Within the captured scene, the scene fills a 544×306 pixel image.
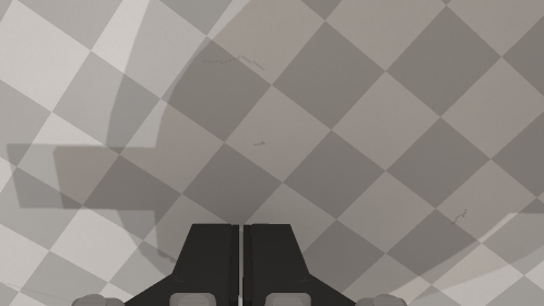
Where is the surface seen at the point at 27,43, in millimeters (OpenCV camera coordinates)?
(-44, -20, 79)

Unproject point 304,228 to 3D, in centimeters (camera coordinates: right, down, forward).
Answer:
(0.7, 1.7, 10.0)

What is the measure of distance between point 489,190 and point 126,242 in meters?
0.080

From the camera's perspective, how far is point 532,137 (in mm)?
93

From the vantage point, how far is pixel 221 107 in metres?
0.086

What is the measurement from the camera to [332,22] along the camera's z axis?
8.0cm

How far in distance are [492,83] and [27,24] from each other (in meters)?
0.086

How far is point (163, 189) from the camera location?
0.308 ft

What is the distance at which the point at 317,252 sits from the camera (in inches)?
4.06

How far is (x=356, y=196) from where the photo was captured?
97mm

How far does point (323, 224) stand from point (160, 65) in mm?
49

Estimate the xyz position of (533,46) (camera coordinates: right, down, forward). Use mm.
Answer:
(48, -20, 84)

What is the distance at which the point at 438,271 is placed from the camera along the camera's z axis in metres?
0.107

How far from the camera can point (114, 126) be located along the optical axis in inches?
3.43

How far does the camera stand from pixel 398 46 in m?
0.083
